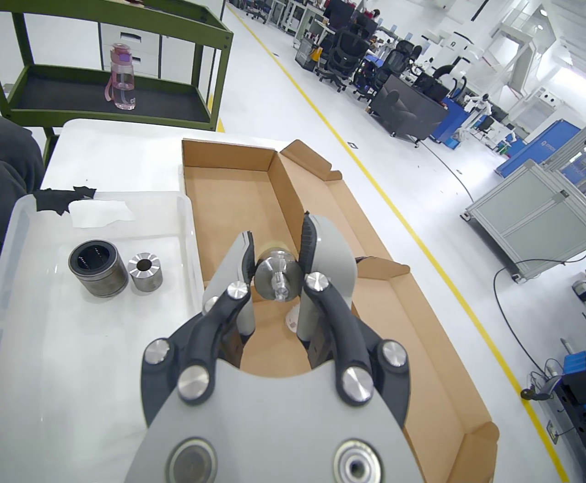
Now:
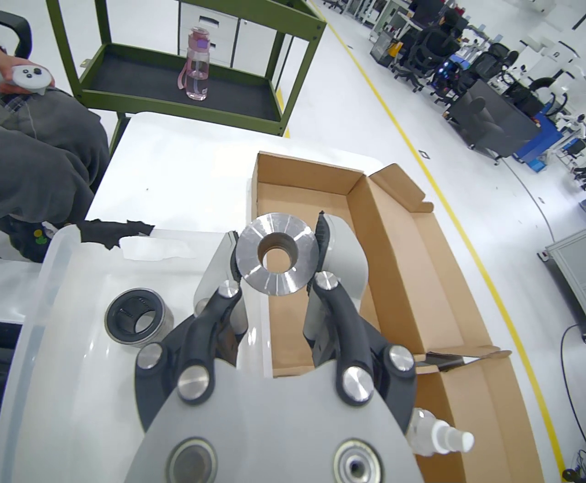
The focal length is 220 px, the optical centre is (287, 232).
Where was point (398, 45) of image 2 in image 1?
[319, 50]
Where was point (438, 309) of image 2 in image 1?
[349, 245]
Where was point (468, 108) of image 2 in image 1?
[385, 101]
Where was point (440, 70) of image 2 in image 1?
[359, 70]
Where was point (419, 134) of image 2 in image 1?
[347, 128]
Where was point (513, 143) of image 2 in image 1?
[427, 126]
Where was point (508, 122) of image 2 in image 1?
[420, 109]
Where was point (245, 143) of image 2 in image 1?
[174, 139]
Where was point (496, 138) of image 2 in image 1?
[412, 124]
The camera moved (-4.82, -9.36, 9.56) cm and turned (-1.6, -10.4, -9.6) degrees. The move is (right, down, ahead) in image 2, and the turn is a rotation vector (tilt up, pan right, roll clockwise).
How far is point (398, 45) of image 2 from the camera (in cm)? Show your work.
Same point in image 1: (319, 50)
Lens distortion: too large to triangulate
Depth: about 314.1 cm
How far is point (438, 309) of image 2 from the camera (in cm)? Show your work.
Same point in image 1: (349, 245)
Lens distortion: too large to triangulate
Depth: about 38.9 cm
